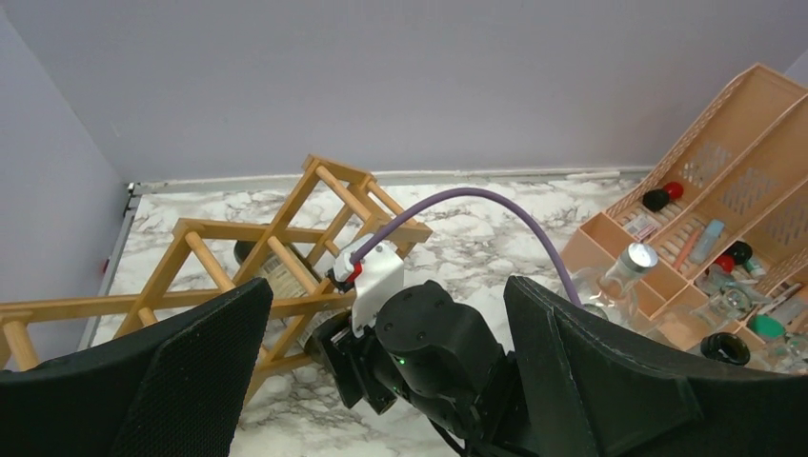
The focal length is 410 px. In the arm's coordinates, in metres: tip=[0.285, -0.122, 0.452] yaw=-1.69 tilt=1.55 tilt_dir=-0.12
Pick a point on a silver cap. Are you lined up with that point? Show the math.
Silver cap: pixel (637, 257)
Going straight down, the gripper lands: below the picture
Gap right in the picture ≈ 0.273 m
Gap up in the picture ≈ 0.169 m
Picture right, in the arm's axes = (cos(yaw), sin(yaw)) = (cos(-1.69), sin(-1.69)) = (-0.119, -0.993)
Picture up, in the arm's axes = (-sin(yaw), cos(yaw)) = (0.993, -0.119)
Move = gap right · picture right + gap up · picture up = 0.273 · (-0.119, -0.993) + 0.169 · (0.993, -0.119) = (0.135, -0.291) m
Goal = tip + move = (0.285, -0.122) + (0.135, -0.291) = (0.420, -0.413) m
Distance to move = √(0.135² + (-0.291)²) = 0.321 m
Lined up (within 0.02 m)? 0.321 ≥ 0.02, so no
